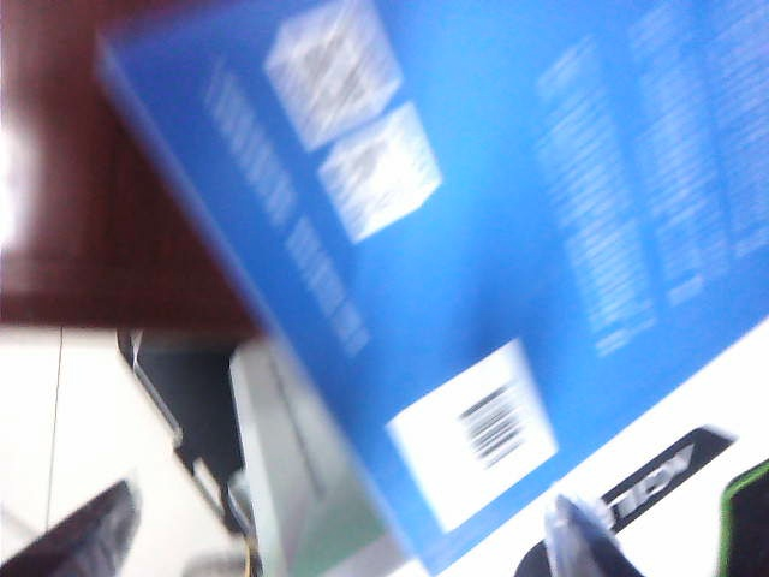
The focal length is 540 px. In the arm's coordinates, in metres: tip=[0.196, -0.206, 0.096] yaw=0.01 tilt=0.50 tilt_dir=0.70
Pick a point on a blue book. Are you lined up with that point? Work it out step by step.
Blue book: at (489, 210)
Going straight down, the gripper lands at: (287, 410)
Offset right in the image ~ 0.052 m
Offset up in the image ~ 0.049 m
Image right, in the arm's axes = (cos(yaw), sin(yaw)) = (cos(0.01), sin(0.01)) = (1.000, 0.010)
Image up, in the arm's axes = (-sin(yaw), cos(yaw)) = (-0.010, 1.000)
Move = offset right * image right + offset up * image up = 0.052 * (1.000, 0.010) + 0.049 * (-0.010, 1.000) = (0.052, 0.050) m
New position = tip + move = (0.196, -0.206) + (0.052, 0.050) = (0.248, -0.156) m
Distance to move = sqrt(0.052**2 + 0.050**2) = 0.072 m
Lined up (within 0.02 m)? 0.072 >= 0.02, so no
